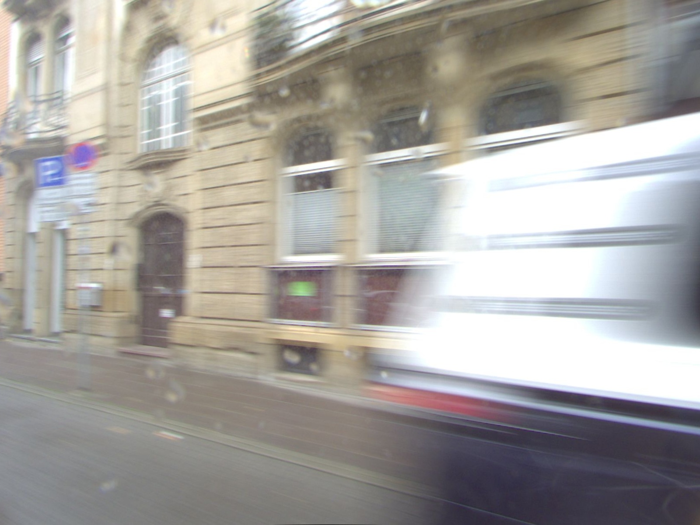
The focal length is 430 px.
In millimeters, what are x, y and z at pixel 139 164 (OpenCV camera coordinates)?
(-4012, -1791, 7941)

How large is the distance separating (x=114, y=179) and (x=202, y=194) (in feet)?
8.25

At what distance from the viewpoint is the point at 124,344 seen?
311 inches

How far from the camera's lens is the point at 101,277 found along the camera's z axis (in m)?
8.24

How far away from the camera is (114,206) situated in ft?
26.8

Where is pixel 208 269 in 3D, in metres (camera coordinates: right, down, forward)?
(-2.33, 0.12, 6.89)

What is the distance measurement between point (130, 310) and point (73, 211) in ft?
9.58

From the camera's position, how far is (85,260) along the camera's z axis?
28.1 feet

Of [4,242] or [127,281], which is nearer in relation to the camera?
[127,281]

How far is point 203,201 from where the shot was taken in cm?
700

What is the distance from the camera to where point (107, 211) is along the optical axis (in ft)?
27.1

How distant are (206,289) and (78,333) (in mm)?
3660

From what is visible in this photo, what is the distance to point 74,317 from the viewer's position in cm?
847

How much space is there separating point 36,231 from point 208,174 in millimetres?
6527

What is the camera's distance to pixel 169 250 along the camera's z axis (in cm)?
795

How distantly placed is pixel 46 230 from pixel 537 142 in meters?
11.2

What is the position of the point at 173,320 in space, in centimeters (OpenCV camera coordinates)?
(-334, 104, 784)

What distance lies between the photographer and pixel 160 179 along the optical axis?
304 inches

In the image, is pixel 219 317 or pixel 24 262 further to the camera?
pixel 24 262

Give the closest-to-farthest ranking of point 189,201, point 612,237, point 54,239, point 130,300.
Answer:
point 612,237, point 189,201, point 130,300, point 54,239

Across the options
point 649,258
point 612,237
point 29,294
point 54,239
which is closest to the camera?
point 649,258

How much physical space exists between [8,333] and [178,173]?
251 inches

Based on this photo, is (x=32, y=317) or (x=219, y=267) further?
(x=32, y=317)
